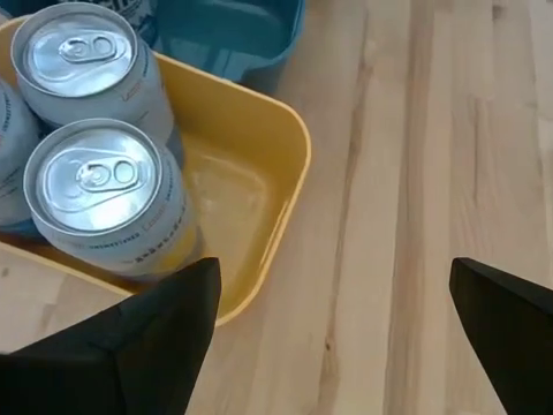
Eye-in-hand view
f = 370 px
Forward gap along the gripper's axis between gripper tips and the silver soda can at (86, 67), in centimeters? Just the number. 9.1
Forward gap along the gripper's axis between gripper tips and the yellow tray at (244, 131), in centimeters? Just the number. 17.2
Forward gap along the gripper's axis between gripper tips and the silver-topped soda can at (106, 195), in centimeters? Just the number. 5.3
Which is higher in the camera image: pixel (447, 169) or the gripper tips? pixel (447, 169)
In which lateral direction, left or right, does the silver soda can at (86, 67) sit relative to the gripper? left
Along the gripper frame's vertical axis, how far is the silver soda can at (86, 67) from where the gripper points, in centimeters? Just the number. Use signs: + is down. -6.0
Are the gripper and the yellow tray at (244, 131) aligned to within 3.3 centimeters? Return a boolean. false
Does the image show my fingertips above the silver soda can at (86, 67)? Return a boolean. false
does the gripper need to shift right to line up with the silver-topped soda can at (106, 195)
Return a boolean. false
